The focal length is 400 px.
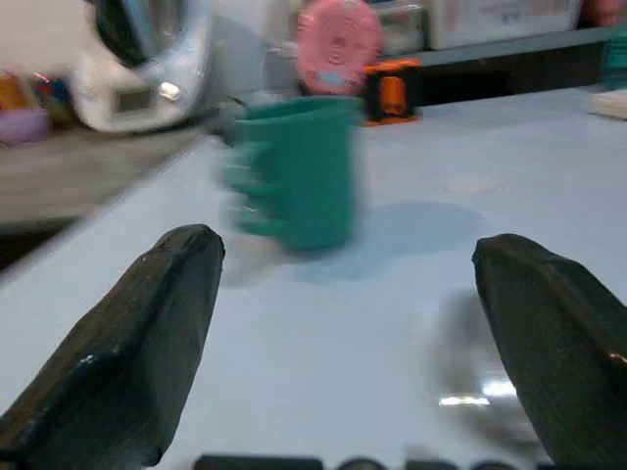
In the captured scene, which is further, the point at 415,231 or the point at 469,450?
the point at 415,231

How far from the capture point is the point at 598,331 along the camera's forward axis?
0.061m

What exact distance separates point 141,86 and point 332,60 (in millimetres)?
416

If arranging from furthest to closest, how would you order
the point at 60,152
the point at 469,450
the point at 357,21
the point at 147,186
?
1. the point at 60,152
2. the point at 357,21
3. the point at 147,186
4. the point at 469,450

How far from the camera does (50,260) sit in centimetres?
31.7

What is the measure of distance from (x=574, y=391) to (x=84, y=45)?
1.032 m

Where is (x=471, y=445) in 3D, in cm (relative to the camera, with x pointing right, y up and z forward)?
(5.5, -7.5, 13.6)

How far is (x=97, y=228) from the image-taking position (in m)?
0.369

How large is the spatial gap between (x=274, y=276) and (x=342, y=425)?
11.6cm

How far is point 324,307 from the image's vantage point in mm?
217

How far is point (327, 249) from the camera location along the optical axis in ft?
0.898

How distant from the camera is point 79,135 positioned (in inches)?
35.76

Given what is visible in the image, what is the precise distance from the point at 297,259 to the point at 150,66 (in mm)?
712

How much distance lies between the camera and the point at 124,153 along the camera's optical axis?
674 mm

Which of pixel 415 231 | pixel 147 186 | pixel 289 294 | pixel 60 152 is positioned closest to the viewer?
pixel 289 294

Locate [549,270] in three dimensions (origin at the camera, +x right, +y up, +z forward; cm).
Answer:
(4.4, -0.8, 7.4)

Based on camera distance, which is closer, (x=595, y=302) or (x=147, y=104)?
(x=595, y=302)

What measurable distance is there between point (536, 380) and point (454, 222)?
221mm

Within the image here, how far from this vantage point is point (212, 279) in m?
0.094

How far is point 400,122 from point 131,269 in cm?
56.4

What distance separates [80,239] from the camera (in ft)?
1.146

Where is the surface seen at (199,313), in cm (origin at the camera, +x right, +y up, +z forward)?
(-2.4, -1.8, 8.5)

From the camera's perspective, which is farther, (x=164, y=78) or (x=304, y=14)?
(x=164, y=78)
